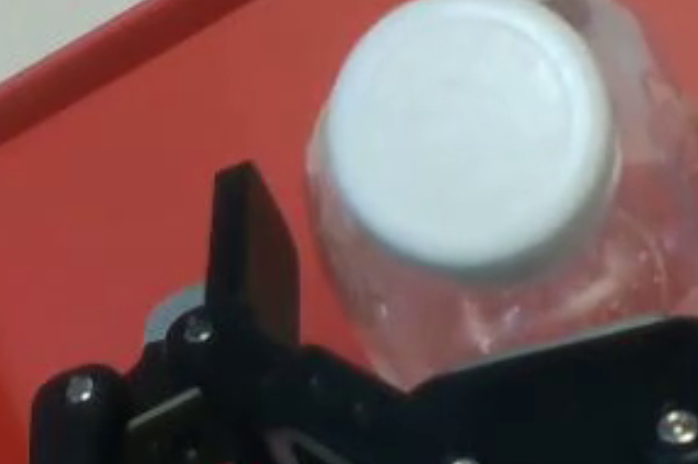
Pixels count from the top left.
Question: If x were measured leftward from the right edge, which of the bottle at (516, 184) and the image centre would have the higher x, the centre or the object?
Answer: The centre

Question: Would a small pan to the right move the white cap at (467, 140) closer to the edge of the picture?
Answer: No

